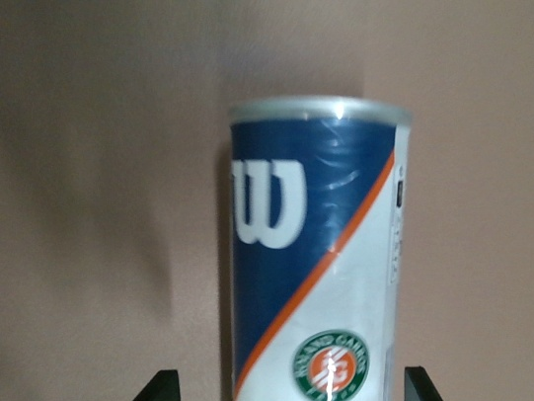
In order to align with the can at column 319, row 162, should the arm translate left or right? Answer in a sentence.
Relative to the gripper, the can at column 319, row 162 is on the right.
